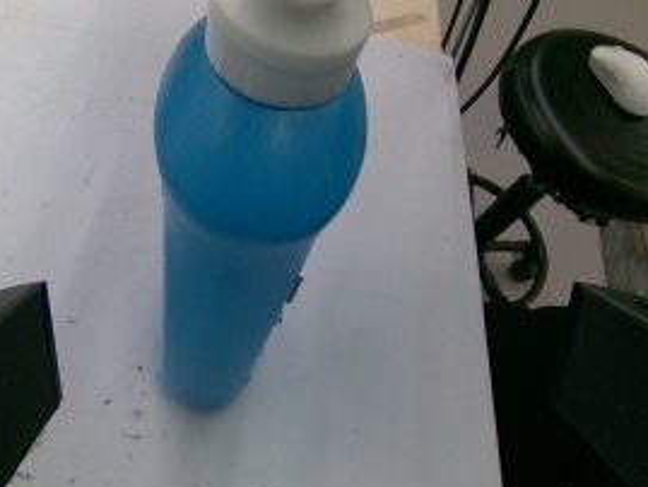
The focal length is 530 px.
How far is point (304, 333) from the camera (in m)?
0.277
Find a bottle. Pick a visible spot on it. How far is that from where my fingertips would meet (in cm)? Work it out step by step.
Where the fingertips would meet: at (302, 324), depth: about 11.4 cm
Bottle: at (258, 104), depth: about 10.5 cm
Forward = object depth - fingertip depth = 10.5 - 11.4 = -0.9 cm
Right of the fingertips: about -0.9 cm
Down from the fingertips: about -4.4 cm
Straight-line distance = sqrt(forward^2 + right^2 + down^2) = sqrt((-0.9)^2 + (-0.9)^2 + (-4.4)^2) = 4.6 cm
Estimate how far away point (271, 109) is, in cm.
10.5
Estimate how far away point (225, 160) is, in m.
0.109
